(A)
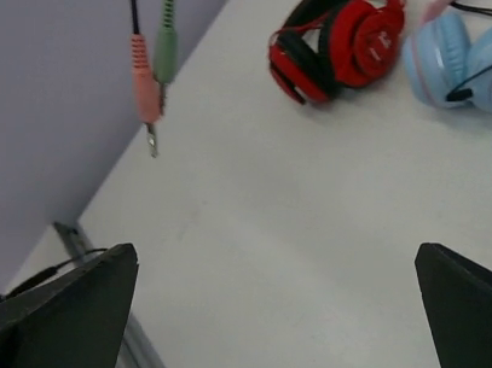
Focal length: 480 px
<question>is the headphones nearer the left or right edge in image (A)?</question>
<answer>right</answer>
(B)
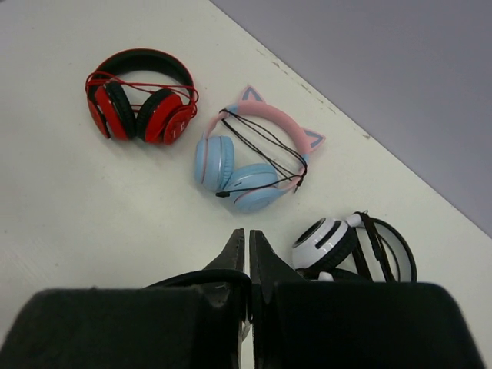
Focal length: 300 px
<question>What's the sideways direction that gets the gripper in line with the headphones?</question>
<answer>left</answer>
